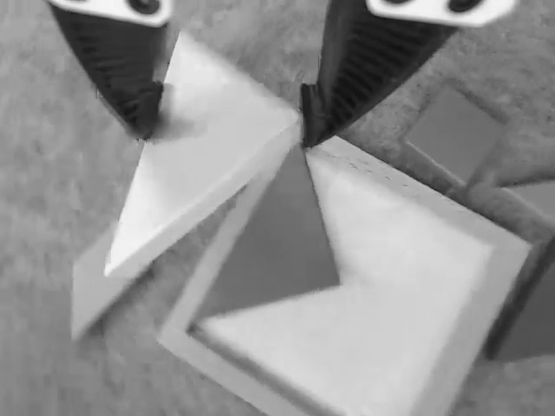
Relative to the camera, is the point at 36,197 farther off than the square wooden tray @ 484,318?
Yep.

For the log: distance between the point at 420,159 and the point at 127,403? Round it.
About 0.18 m apart.

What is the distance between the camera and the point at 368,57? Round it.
It's 0.09 m away.

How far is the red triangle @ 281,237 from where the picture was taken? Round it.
I'd estimate 0.18 m.

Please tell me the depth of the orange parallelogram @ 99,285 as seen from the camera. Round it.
Approximately 0.18 m.

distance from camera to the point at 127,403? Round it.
Around 0.18 m.

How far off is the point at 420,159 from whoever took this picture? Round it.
About 0.18 m.

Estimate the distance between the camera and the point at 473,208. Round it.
0.18 m or so.

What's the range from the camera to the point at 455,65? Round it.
Roughly 0.19 m from the viewpoint.

